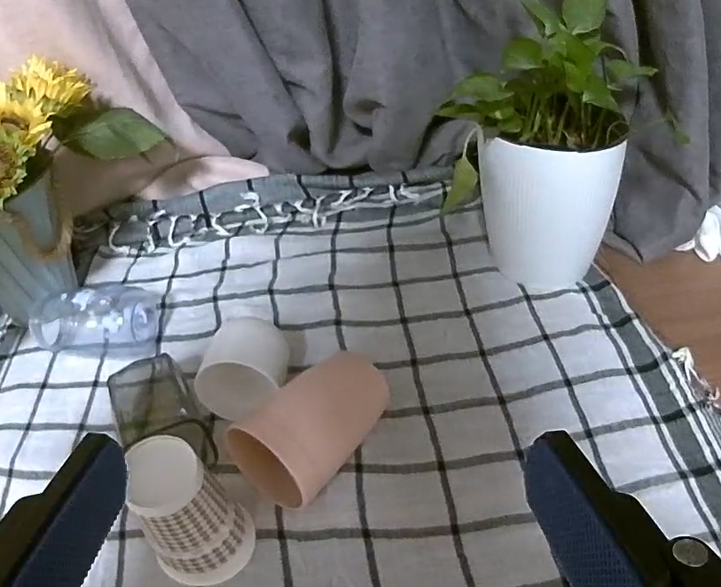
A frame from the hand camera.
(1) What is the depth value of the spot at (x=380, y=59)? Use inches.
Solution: 19.7
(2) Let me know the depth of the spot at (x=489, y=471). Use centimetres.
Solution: 36.9
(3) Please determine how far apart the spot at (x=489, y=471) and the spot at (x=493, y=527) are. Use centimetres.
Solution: 4.5
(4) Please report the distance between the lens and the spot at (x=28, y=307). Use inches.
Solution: 20.3
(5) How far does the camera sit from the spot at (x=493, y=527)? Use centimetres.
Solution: 33.5
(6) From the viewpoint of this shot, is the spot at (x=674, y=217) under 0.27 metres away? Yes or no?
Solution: No.
